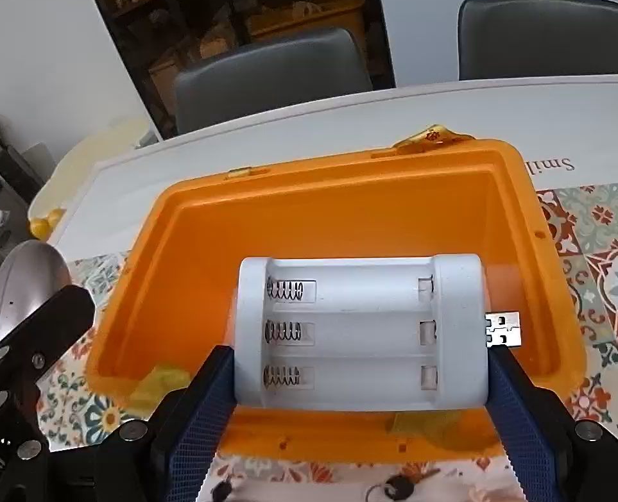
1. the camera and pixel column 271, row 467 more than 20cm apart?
Yes.
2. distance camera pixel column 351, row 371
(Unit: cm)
Approximately 11.2cm.
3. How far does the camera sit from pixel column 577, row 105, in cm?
Approximately 48.7cm.
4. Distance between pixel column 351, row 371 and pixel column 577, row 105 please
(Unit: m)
Approximately 0.612m.
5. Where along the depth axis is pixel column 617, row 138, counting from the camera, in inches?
Approximately 16.5in.
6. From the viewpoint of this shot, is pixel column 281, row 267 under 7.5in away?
Yes.
